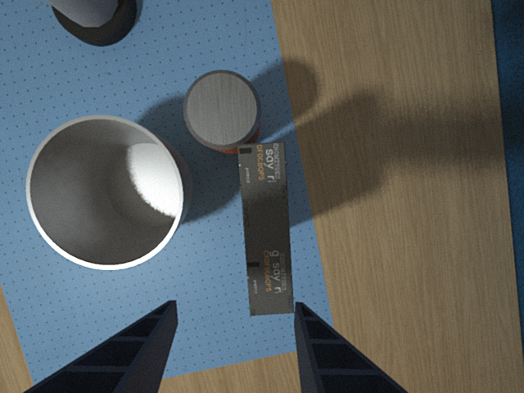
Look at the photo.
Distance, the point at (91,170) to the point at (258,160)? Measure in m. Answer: 0.259
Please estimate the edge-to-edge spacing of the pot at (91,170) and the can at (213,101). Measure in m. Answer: 0.027
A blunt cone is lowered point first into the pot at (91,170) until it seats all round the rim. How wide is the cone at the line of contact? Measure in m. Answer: 0.133
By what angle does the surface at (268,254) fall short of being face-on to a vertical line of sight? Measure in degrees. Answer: 0
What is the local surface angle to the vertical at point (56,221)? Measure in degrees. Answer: 4
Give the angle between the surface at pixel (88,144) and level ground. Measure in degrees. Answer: 83
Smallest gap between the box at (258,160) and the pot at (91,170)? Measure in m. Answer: 0.058
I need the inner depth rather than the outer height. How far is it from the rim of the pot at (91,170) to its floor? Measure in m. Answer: 0.105
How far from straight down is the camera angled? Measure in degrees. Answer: 7
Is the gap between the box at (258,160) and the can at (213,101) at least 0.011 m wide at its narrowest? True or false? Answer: False
